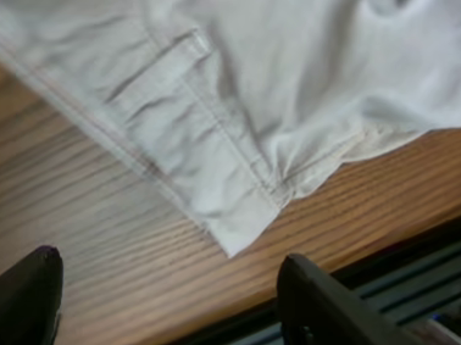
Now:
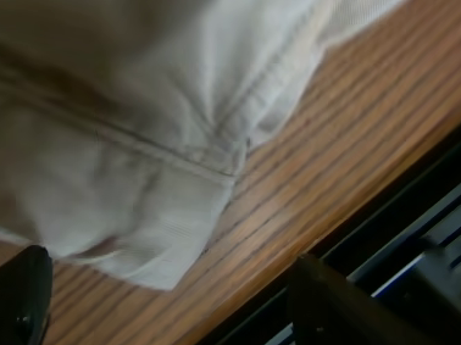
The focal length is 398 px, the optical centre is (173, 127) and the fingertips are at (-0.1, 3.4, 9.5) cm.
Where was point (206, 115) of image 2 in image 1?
[284, 170]
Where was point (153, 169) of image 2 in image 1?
[251, 187]
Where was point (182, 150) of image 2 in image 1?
[266, 183]
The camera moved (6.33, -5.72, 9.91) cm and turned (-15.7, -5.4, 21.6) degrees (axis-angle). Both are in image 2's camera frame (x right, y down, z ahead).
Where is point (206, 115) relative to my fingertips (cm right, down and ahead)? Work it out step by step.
Same point in image 1: (284, 170)
Lens distortion: small
Corrected for the turn = (284, 170) rotated by (15.7, 5.4, -21.6) degrees = (316, 8)
Disparity in x = 316 − 206 = 110 px
Pixels from centre = 316 − 173 = 143 px
Depth = (focal length × move right − pixels from centre × move ahead) ÷ disparity = (398 × 6.33 − 143 × 9.91) ÷ 110 = (2519.34 − 1417.13) ÷ 110 = 1102.21 ÷ 110 = 10.0 cm
Right of the camera = (x − centre x) × depth ÷ focal length = (206 − 173) × 10.0 ÷ 398 = 0.8 cm
Down from the camera = (y − centre y) × depth ÷ focal length = (115 − 127) × 10.0 ÷ 398 = -0.3 cm
From the fingertips = (right, down, depth) − fingertips = (0.8, -0.3, 10.0) − (-0.1, 3.4, 9.5) = (0.9, -3.7, 0.5) cm
Between the fingers? no
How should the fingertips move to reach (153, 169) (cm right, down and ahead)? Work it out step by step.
Same point in image 1: (251, 187)
Lens distortion: small
Corrected for the turn = (251, 187) rotated by (15.7, 5.4, -21.6) degrees = (287, 39)
Disparity in x = 287 − 153 = 134 px
Pixels from centre = 287 − 173 = 114 px
Depth = (focal length × move right − pixels from centre × move ahead) ÷ disparity = (398 × 6.33 − 114 × 9.91) ÷ 134 = (2519.34 − 1129.74) ÷ 134 = 1389.6 ÷ 134 = 10.4 cm
Right of the camera = (x − centre x) × depth ÷ focal length = (153 − 173) × 10.4 ÷ 398 = -0.5 cm
Down from the camera = (y − centre y) × depth ÷ focal length = (169 − 127) × 10.4 ÷ 398 = 1.1 cm
From the fingertips = (right, down, depth) − fingertips = (-0.5, 1.1, 10.4) − (-0.1, 3.4, 9.5) = (-0.4, -2.3, 0.9) cm
Between the fingers? no
